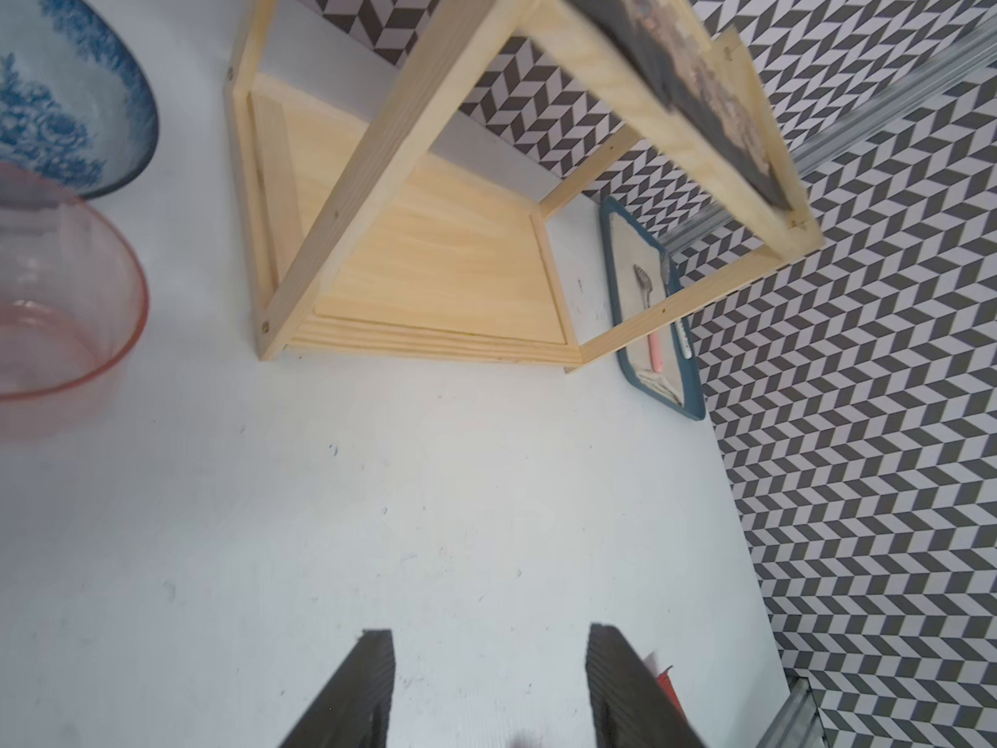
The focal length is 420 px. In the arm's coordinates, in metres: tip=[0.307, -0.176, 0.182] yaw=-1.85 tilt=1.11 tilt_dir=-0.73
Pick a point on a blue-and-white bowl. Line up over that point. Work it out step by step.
Blue-and-white bowl: pixel (14, 81)
Where the gripper would land: (254, 632)
Gap right in the image ≈ -0.156 m
Gap up in the image ≈ 0.209 m
Image right, in the arm's axes = (cos(yaw), sin(yaw)) = (cos(-1.85), sin(-1.85)) = (-0.276, -0.961)
Image up, in the arm's axes = (-sin(yaw), cos(yaw)) = (0.961, -0.276)
Move = gap right × image right + gap up × image up = -0.156 × (-0.276, -0.961) + 0.209 × (0.961, -0.276) = (0.244, 0.092) m
Target = tip + move = (0.307, -0.176) + (0.244, 0.092) = (0.551, -0.084) m
Distance to move = √(0.244² + 0.092²) = 0.261 m
Lined up already (within 0.02 m)? 0.261 ≥ 0.02, so no
